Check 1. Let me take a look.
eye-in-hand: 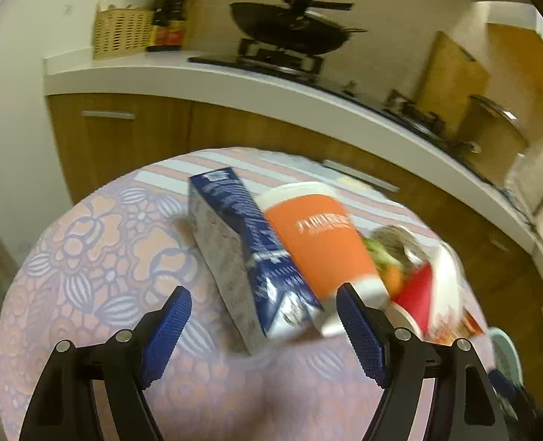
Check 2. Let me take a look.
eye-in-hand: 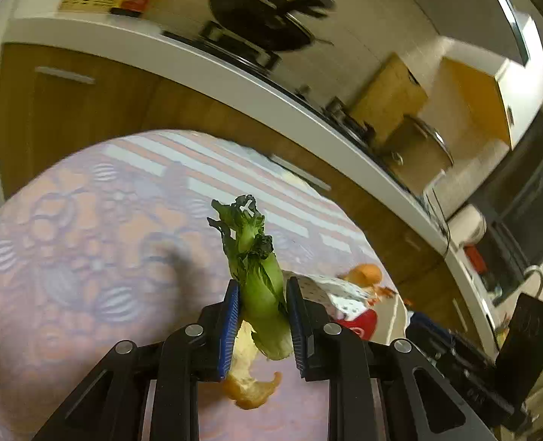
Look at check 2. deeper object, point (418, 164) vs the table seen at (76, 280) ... Point (418, 164)
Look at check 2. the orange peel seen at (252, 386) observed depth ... 100 mm
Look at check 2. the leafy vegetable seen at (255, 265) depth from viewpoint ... 115 mm
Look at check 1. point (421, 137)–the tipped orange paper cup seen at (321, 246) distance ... 392 mm
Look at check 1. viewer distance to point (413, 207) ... 393 mm
